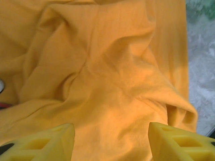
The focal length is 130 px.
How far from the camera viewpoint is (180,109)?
0.199 metres

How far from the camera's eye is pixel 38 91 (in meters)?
0.136

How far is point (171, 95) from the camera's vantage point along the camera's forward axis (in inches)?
6.53

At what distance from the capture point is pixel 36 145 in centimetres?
7.2

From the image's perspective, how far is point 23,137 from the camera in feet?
0.229

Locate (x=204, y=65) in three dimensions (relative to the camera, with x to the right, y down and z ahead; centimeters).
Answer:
(24.0, -3.8, 32.9)

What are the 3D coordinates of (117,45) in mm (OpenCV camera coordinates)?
(10, -44, 166)

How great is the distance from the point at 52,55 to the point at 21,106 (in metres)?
0.059

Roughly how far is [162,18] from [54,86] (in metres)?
0.228

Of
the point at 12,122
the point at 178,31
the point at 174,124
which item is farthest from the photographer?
the point at 178,31

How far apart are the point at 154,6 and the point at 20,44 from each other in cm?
22.1

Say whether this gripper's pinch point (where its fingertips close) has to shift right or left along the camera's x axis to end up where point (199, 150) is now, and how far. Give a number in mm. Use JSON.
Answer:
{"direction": "right", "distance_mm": 38}

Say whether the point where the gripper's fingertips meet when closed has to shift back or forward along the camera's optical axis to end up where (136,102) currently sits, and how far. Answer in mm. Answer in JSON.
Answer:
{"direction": "forward", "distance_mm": 64}

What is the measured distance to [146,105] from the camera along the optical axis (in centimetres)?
16.2

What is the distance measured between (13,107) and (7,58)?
49 mm

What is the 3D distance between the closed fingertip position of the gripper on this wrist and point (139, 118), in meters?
0.072

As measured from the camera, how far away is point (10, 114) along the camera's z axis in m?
0.121

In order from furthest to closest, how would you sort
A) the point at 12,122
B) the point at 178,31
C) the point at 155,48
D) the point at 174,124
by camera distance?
1. the point at 178,31
2. the point at 155,48
3. the point at 174,124
4. the point at 12,122

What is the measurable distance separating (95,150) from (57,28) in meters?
0.136

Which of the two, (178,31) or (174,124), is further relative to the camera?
(178,31)

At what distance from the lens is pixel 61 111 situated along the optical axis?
0.140 metres

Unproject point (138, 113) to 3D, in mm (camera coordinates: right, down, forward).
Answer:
(34, 39, 156)

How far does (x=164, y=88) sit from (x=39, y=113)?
5.70 inches

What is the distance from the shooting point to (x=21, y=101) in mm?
131

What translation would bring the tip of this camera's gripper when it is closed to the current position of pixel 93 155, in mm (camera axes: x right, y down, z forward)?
(-18, 42, 42)

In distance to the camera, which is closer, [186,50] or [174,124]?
[174,124]

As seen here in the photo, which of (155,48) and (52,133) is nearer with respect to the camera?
(52,133)
